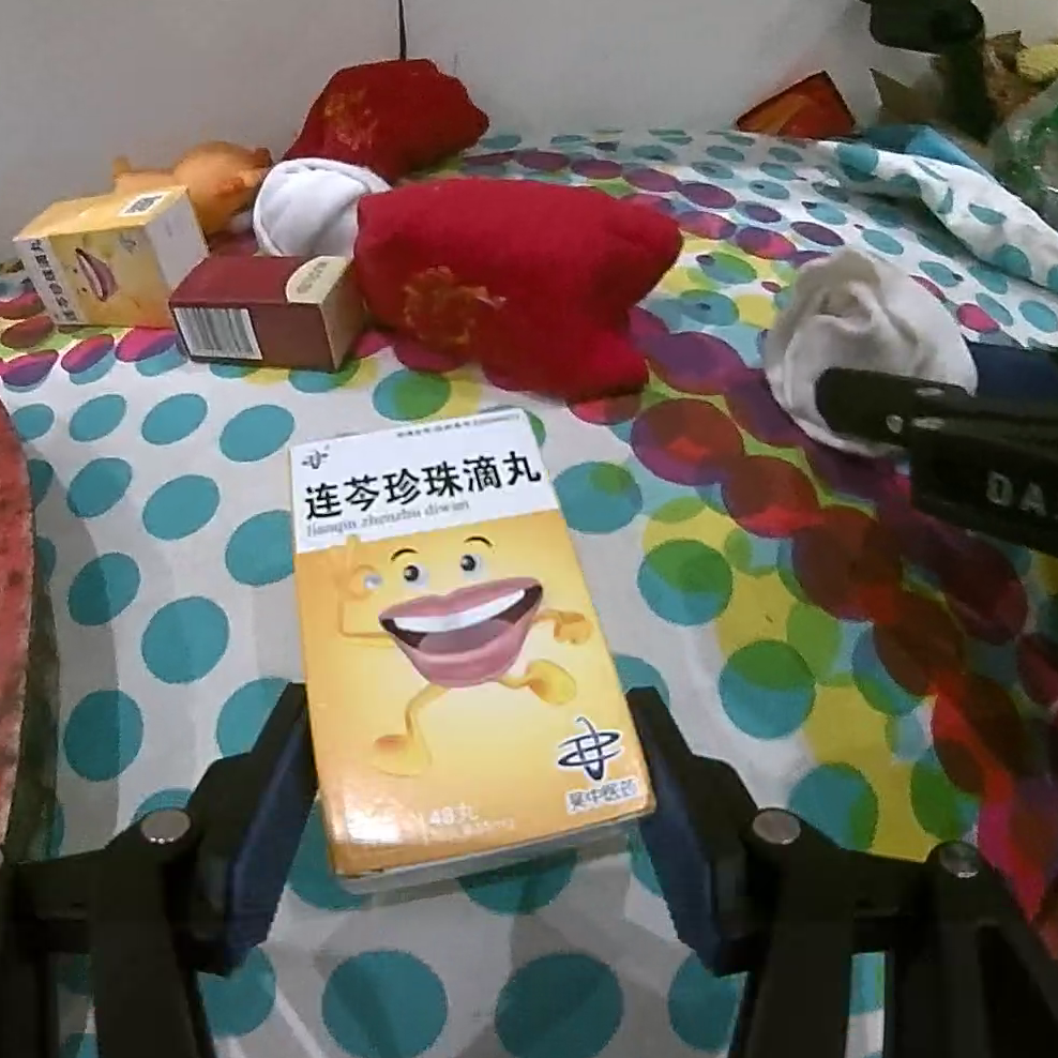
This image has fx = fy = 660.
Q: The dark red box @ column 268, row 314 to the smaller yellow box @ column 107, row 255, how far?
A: 8 centimetres
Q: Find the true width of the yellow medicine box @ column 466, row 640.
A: 5 centimetres
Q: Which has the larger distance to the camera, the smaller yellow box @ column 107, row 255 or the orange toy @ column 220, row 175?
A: the orange toy
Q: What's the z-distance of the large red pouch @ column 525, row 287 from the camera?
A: 17 centimetres
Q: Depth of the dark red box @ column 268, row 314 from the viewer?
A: 19 centimetres
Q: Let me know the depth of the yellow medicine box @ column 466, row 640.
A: 10 centimetres
